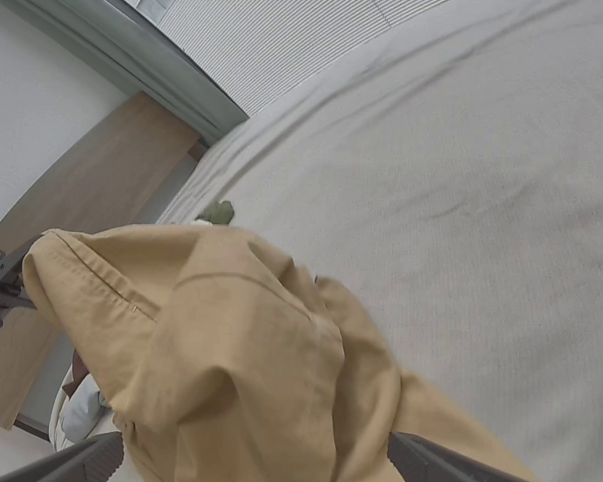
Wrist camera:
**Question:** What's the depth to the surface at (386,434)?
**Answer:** ~12.6 cm

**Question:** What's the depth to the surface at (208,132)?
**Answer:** ~134.6 cm

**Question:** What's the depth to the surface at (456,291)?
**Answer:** ~17.0 cm

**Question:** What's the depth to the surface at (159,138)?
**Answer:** ~120.7 cm

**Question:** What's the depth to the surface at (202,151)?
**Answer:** ~140.4 cm

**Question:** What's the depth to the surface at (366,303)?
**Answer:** ~20.9 cm

